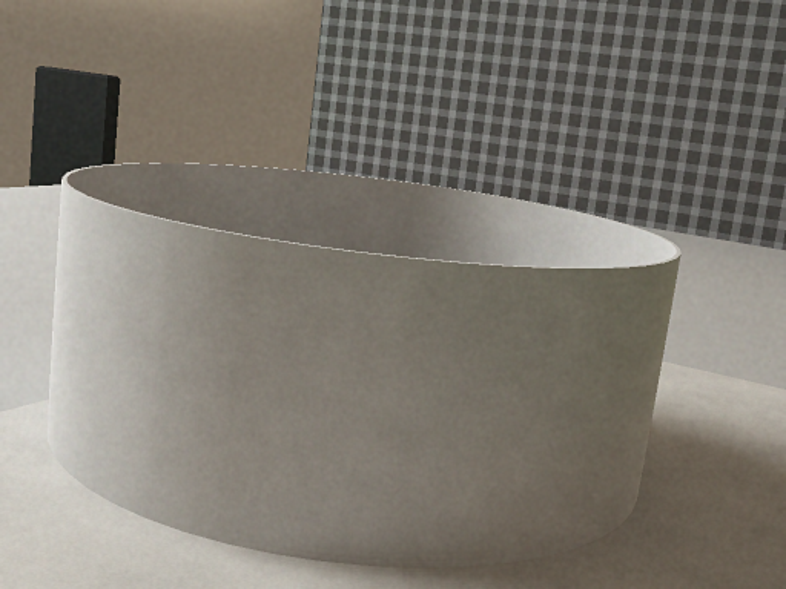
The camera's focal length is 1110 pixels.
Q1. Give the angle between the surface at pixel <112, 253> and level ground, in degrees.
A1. 90

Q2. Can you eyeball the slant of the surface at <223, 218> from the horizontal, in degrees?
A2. 90

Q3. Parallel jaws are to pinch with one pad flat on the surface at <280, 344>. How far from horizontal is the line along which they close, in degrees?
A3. 0

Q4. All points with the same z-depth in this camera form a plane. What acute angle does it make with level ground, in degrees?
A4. 79

